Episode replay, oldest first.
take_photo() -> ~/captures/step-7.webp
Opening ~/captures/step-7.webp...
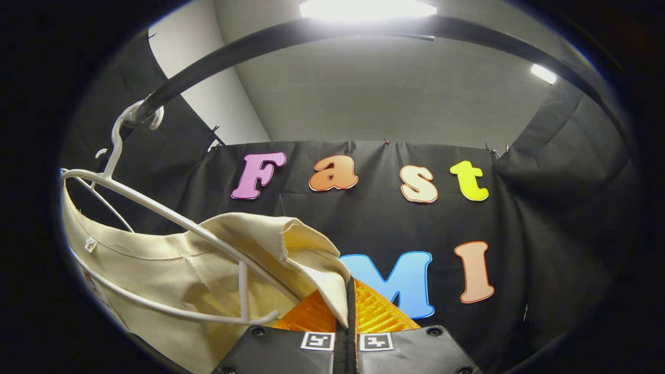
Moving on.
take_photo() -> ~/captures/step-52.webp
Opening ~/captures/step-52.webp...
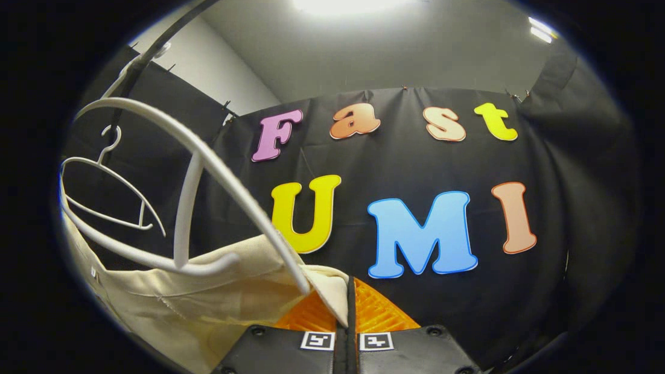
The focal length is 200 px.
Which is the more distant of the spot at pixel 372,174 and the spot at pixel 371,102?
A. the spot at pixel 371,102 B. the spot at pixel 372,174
A. the spot at pixel 371,102
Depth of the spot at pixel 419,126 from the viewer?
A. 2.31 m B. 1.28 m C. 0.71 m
C. 0.71 m
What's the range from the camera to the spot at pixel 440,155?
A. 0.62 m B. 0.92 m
A. 0.62 m
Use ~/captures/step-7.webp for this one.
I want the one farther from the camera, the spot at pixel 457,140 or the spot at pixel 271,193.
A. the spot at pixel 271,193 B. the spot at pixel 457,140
B. the spot at pixel 457,140
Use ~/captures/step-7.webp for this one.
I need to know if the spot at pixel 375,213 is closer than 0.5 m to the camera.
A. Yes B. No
B. No
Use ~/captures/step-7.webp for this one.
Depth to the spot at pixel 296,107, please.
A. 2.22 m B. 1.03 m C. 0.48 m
A. 2.22 m
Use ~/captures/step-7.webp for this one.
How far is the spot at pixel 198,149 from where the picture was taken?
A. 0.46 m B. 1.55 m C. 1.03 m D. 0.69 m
C. 1.03 m
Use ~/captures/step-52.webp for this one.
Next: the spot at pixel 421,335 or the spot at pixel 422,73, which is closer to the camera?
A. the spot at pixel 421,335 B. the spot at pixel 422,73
A. the spot at pixel 421,335
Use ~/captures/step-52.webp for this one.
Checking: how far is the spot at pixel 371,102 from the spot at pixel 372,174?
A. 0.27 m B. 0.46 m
B. 0.46 m
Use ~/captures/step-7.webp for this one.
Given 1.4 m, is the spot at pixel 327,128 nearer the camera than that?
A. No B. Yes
A. No
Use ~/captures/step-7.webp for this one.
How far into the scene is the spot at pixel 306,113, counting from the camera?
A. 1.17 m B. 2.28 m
B. 2.28 m
